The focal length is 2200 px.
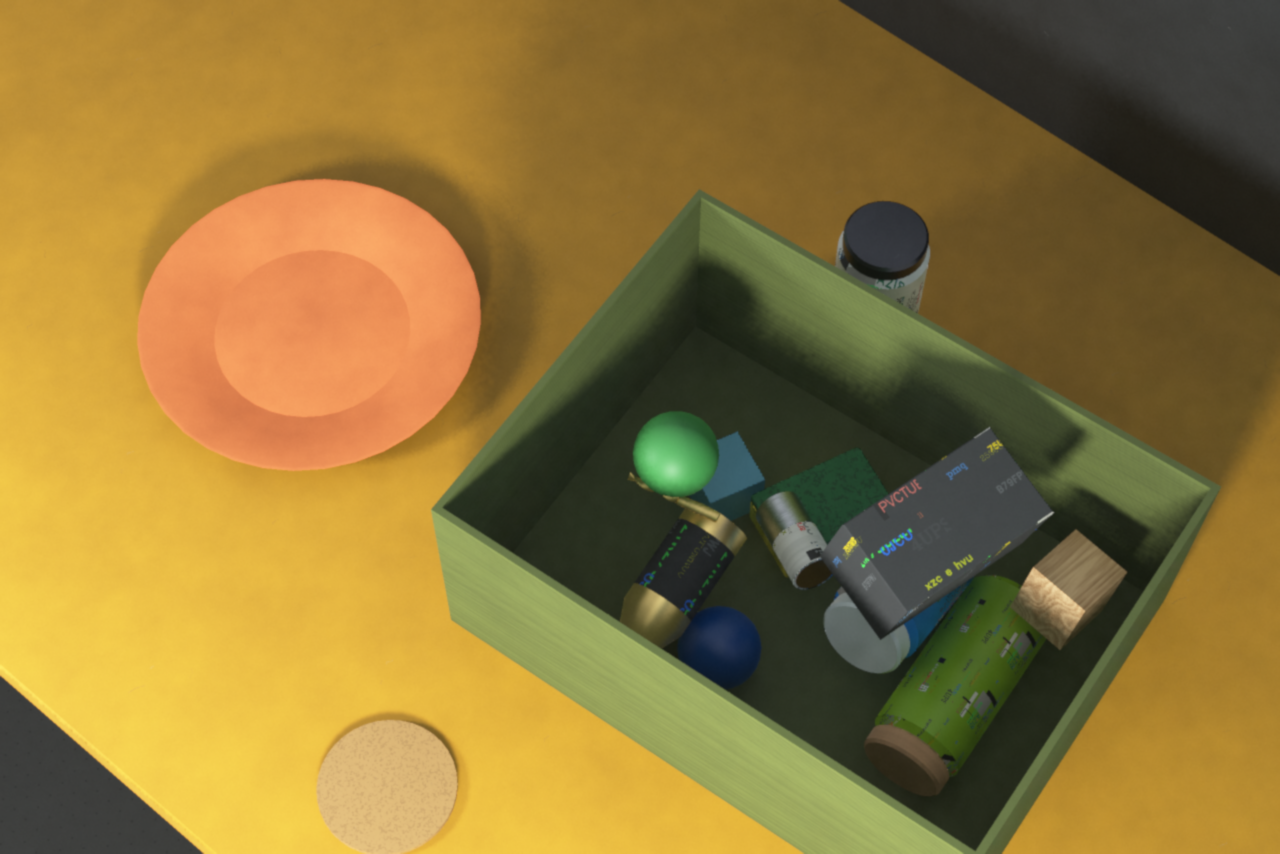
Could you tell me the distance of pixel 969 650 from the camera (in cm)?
144.8

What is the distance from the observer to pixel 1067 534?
1.54m

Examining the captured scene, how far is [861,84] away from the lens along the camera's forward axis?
1.76 metres

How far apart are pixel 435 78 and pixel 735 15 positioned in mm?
250

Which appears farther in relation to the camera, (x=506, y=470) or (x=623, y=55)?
(x=623, y=55)

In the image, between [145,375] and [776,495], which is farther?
[145,375]

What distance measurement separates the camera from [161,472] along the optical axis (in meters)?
1.59

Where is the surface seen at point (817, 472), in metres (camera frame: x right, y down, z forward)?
(0.125, 0.032, 1.549)

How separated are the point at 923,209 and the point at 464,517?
48.6 cm

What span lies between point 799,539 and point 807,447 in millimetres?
130

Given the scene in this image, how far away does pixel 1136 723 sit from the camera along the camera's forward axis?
4.903ft

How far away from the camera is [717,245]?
5.036 feet

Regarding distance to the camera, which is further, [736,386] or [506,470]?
[736,386]

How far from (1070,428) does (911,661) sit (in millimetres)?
201

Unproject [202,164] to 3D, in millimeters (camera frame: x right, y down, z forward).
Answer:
(-343, -206, 1721)

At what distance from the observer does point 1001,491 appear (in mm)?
1378

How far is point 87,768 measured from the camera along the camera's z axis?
8.008 feet
